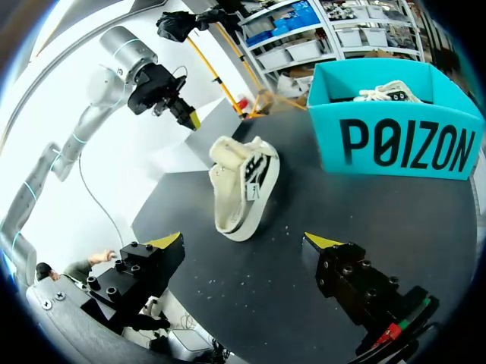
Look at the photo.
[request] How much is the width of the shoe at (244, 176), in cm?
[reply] 12.2
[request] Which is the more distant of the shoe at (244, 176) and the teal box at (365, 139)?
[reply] shoe
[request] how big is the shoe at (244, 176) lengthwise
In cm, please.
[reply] 19.3
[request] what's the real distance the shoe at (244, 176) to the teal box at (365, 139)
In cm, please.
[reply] 22.3
